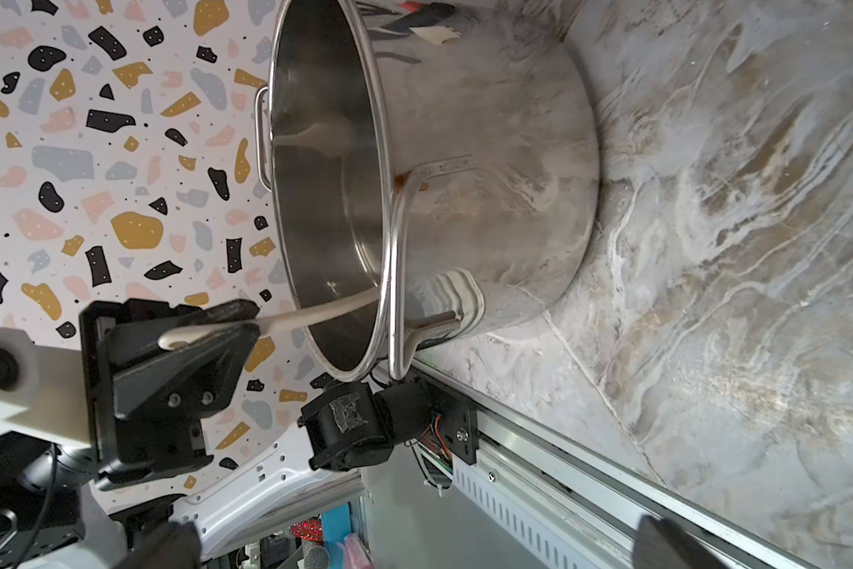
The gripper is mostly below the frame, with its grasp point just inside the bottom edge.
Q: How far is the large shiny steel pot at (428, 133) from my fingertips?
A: 18.7 cm.
